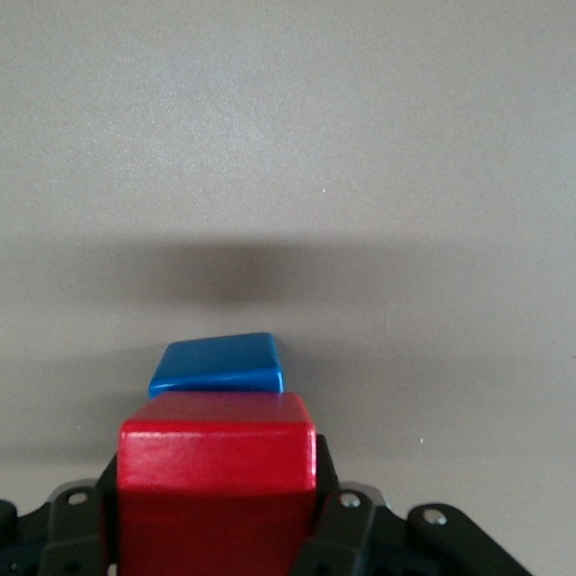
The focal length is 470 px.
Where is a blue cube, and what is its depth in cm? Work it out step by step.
Position in the image: (219, 366)
Endpoints: (156, 367), (280, 362)
Span in pixels = √((280 − 156)² + (367 − 362)²) = 124 px
True span ≈ 4.9 cm
Depth = focal length × true span ÷ span in pixels = 470 × 4.9 ÷ 124 = 18.6 cm
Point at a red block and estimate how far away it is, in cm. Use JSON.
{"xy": [217, 474], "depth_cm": 11.6}
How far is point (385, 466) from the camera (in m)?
0.233
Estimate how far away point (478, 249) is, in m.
0.214
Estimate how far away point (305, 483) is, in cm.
11.6
